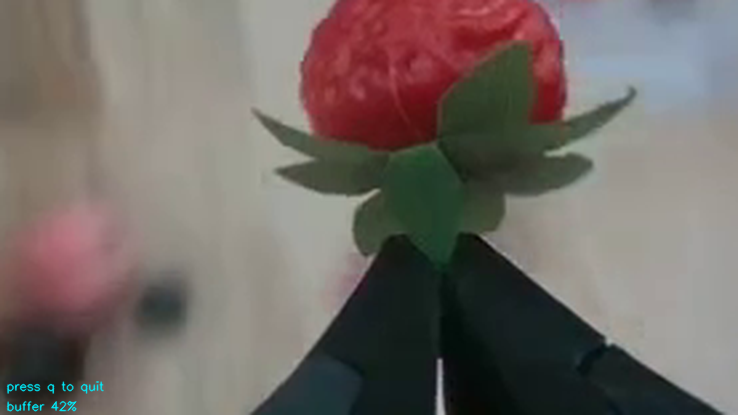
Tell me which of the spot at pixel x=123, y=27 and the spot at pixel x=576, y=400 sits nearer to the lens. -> The spot at pixel x=576, y=400.
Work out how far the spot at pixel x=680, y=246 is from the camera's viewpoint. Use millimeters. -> 266 millimeters.
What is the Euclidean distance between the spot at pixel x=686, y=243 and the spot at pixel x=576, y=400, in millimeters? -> 215 millimeters.
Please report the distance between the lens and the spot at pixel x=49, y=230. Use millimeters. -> 233 millimeters.
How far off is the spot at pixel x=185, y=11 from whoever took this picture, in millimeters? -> 288 millimeters.
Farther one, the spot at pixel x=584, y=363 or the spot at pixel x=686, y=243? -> The spot at pixel x=686, y=243.
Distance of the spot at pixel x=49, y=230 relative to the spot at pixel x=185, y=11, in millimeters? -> 94 millimeters.
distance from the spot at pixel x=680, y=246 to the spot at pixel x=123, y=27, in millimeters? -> 191 millimeters.
